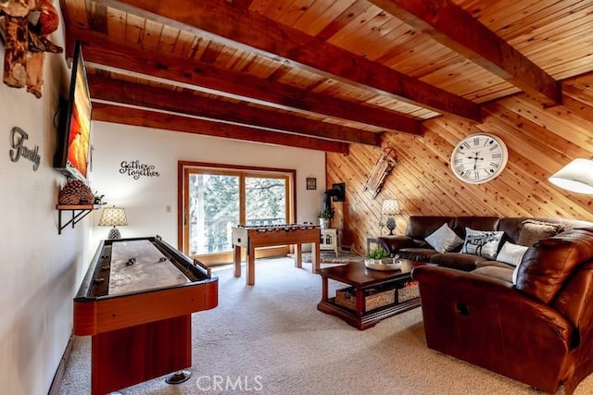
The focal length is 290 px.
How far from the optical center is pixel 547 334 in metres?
1.67

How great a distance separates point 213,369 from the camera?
207 cm

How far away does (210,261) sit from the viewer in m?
5.53

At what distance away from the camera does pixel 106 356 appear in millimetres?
1709

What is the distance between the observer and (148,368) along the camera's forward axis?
1.84 meters

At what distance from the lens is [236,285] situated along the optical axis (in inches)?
162

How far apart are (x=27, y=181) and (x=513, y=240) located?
4.65 m

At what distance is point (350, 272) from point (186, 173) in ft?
12.0

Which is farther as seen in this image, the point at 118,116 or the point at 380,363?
the point at 118,116

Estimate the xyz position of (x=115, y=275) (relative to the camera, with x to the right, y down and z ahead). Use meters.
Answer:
(-1.17, 0.50, 1.88)

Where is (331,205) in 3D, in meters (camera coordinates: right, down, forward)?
(0.81, 0.19, 6.80)

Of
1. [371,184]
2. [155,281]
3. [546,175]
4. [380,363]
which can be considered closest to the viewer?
[155,281]

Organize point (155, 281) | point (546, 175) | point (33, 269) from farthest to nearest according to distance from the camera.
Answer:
point (546, 175) → point (155, 281) → point (33, 269)

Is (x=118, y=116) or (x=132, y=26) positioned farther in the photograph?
(x=118, y=116)

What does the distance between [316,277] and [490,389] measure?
2.79 meters

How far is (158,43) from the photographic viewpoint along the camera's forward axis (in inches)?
104

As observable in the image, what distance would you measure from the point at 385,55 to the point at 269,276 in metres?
3.42

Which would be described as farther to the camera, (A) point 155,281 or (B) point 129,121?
(B) point 129,121

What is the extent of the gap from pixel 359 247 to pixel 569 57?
14.9 feet

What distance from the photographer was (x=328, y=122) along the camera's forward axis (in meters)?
5.16

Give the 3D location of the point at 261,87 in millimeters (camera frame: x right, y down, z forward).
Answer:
(-395, -1253, 3312)

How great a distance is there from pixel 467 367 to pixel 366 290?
112 centimetres

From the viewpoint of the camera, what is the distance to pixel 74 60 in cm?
174
